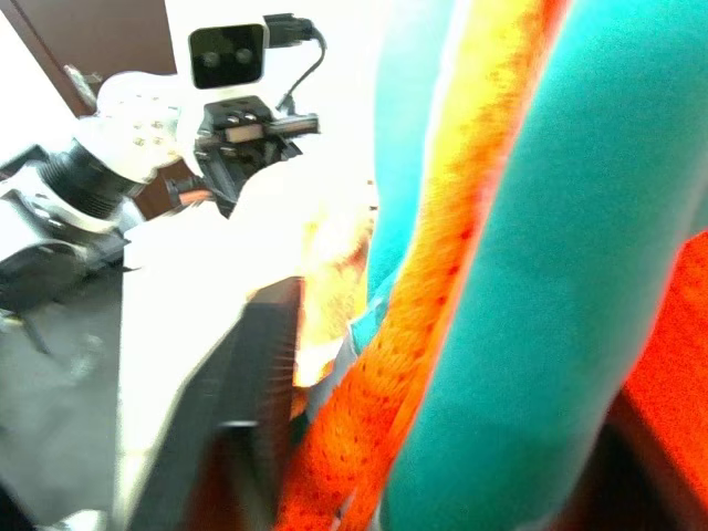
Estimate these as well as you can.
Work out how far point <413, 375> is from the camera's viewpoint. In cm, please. around 6.4 centimeters
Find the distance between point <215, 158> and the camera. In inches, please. around 9.2 inches
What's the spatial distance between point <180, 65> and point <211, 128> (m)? around 0.033 meters
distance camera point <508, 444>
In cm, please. around 5.9 centimeters
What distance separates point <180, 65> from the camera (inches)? around 8.5 inches
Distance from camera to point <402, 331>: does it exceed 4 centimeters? yes
